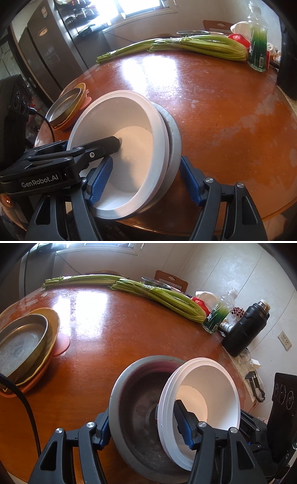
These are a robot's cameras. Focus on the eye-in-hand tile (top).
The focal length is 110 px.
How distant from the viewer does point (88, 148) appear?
0.101m

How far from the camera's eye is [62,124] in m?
0.208

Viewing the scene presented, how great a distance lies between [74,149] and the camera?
3.33 inches

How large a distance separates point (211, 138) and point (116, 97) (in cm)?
12.3

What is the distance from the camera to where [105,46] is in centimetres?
108.9

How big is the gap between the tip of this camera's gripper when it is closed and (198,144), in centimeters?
6.6

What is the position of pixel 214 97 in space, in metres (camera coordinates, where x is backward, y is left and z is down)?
(-0.172, -0.119, -0.052)

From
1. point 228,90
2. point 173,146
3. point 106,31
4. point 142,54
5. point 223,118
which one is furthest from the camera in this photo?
point 106,31

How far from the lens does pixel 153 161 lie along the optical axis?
0.072 m

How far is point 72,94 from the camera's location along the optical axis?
291mm

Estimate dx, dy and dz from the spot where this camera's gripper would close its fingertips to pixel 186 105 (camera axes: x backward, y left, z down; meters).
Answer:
(-0.049, -0.064, -0.071)

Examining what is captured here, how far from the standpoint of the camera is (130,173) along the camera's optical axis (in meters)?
0.110

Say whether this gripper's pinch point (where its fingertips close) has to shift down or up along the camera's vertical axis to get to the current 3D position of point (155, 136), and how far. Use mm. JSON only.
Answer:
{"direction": "up", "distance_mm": 30}

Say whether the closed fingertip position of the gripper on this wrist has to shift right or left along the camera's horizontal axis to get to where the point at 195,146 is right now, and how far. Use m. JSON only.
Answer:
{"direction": "right", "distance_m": 0.060}

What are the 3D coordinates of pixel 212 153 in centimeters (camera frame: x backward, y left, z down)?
(-11.9, -7.9, 3.2)

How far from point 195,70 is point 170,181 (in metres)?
0.265

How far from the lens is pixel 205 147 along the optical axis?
0.417ft

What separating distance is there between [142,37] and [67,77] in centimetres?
96.1

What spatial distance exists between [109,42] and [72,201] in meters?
1.627

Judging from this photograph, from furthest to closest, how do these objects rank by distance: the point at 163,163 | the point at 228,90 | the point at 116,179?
1. the point at 228,90
2. the point at 116,179
3. the point at 163,163

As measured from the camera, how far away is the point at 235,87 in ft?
0.560

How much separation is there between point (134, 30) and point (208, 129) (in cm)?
143.9

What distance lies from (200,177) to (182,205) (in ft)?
0.153

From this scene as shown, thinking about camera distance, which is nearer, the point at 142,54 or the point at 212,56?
the point at 212,56

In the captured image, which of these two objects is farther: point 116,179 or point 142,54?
point 142,54

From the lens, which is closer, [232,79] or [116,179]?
[116,179]

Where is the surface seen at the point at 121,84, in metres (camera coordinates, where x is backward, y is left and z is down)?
(-0.293, 0.069, -0.116)
